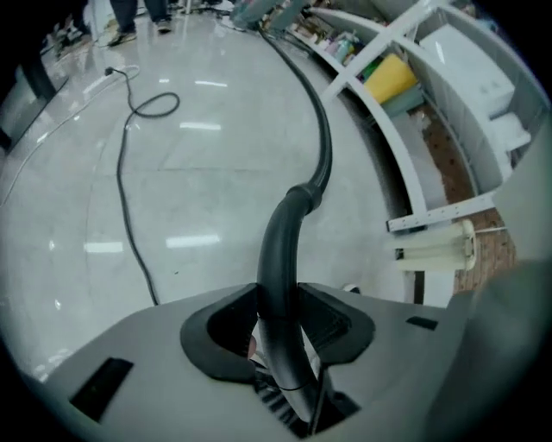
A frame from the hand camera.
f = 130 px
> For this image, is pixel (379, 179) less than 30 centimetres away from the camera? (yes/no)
no
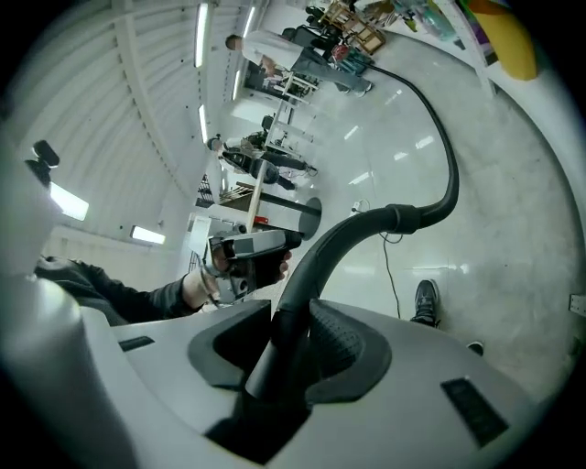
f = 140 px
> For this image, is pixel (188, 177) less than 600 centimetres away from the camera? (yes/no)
yes
